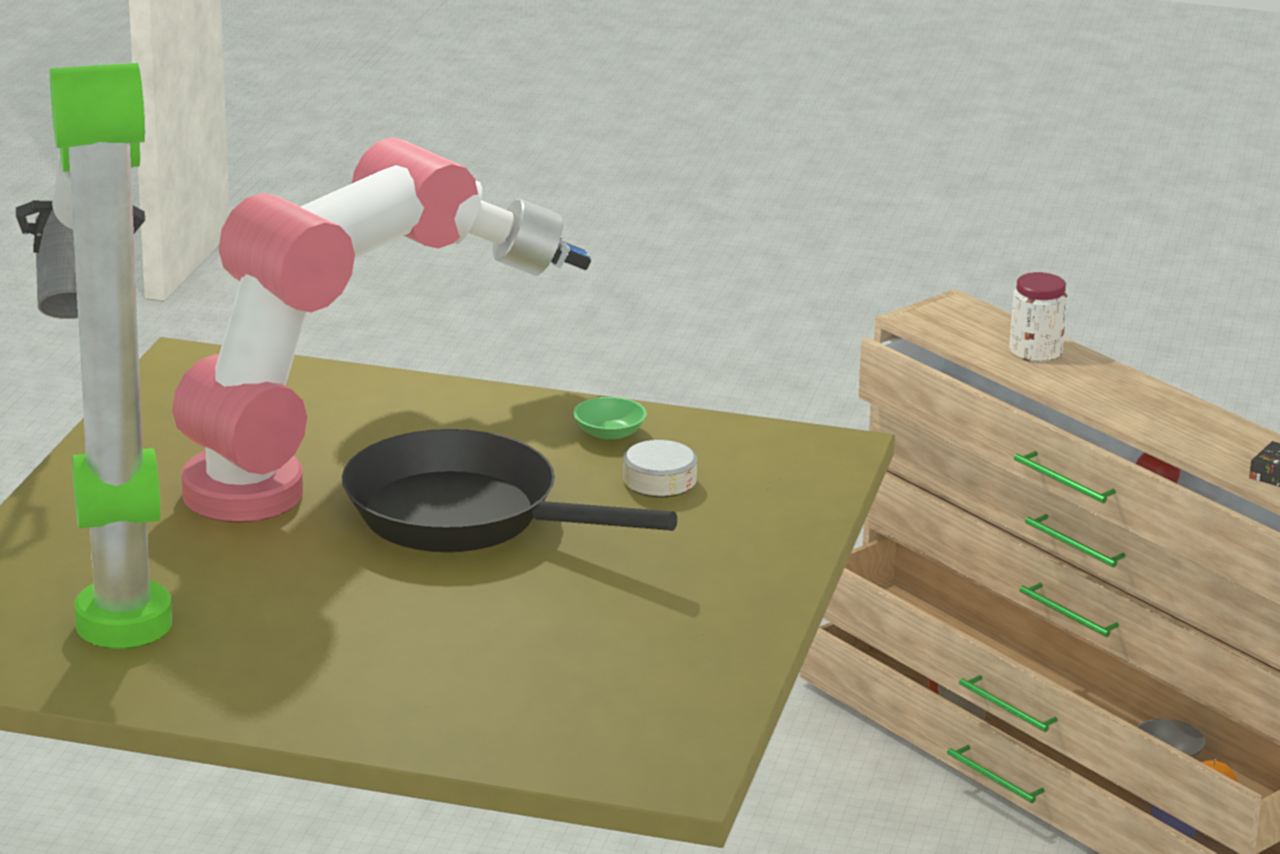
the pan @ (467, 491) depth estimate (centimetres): 373
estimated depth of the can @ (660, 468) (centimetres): 372
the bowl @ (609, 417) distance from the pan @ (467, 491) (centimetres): 25
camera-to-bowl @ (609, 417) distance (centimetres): 390
